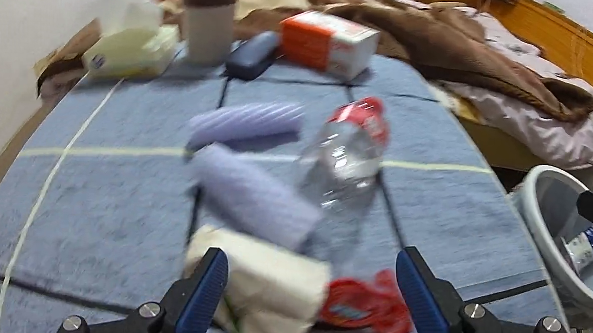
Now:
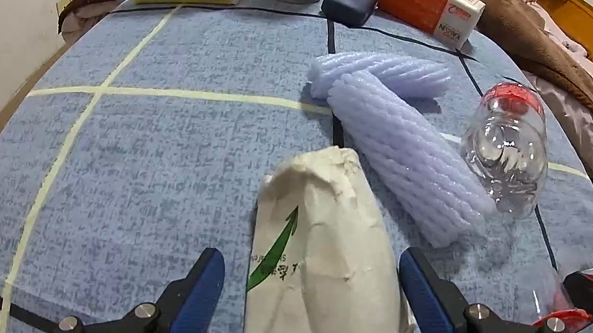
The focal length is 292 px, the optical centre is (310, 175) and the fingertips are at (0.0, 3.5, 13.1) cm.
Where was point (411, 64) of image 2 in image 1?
[268, 109]
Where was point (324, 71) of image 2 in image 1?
[195, 128]
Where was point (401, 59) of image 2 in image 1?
[263, 106]
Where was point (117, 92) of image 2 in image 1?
[75, 152]
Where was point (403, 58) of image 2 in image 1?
[267, 104]
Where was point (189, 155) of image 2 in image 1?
[113, 189]
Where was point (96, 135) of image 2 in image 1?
[62, 180]
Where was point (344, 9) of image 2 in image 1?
[238, 67]
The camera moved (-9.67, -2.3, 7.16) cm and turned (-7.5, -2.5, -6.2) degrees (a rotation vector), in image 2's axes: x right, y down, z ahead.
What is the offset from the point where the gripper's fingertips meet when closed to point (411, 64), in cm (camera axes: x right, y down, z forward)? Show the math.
Same point in image 1: (268, 109)
Lens distortion: too large to triangulate
Estimated depth ~ 18.9 cm
Right of the camera ~ 7.2 cm
Down from the camera ~ -7.9 cm
Offset = (right, down, depth) - fingertips = (7.2, -7.9, 18.9) - (0.0, 3.5, 13.1) = (7.2, -11.4, 5.8) cm
Would closing now pinch that exact spot? no
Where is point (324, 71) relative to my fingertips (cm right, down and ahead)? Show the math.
Same point in image 1: (195, 128)
Lens distortion: too large to triangulate
Estimated depth ~ 17.1 cm
Right of the camera ~ 0.8 cm
Down from the camera ~ -6.4 cm
Offset = (right, down, depth) - fingertips = (0.8, -6.4, 17.1) - (0.0, 3.5, 13.1) = (0.8, -9.9, 4.0) cm
Would closing now pinch that exact spot? no
